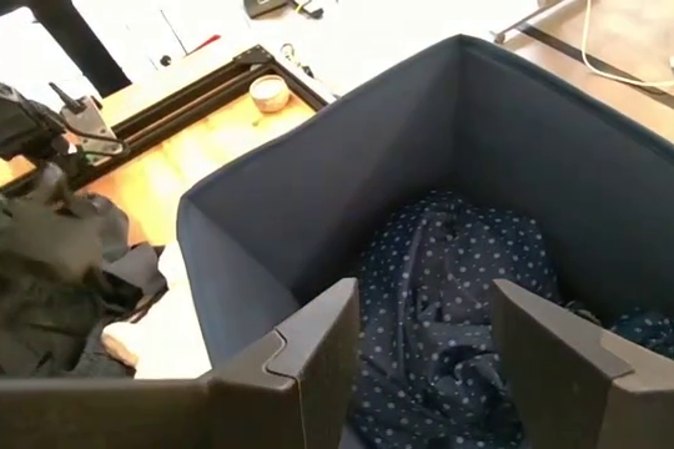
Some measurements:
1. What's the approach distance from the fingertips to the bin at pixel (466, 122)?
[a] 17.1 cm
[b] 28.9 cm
[b]
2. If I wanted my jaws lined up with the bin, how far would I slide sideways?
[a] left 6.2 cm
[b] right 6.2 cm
[b]
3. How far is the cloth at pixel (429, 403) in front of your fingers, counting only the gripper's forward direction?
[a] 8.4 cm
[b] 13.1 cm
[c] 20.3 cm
[b]
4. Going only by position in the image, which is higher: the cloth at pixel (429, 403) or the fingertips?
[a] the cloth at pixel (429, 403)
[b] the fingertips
[b]
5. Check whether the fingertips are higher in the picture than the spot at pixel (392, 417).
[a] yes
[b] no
[a]
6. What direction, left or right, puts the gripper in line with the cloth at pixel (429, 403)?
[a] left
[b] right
[b]
